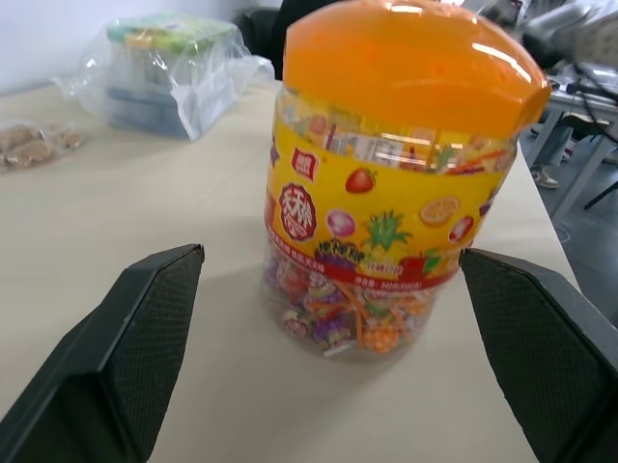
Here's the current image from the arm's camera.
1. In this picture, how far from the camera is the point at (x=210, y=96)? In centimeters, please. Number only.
51.4
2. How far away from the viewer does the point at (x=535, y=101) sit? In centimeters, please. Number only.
15.4
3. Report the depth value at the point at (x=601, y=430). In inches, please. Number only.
2.3
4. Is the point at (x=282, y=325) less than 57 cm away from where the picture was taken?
yes
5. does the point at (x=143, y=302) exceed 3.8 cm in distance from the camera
yes
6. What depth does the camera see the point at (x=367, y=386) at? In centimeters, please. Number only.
24.3
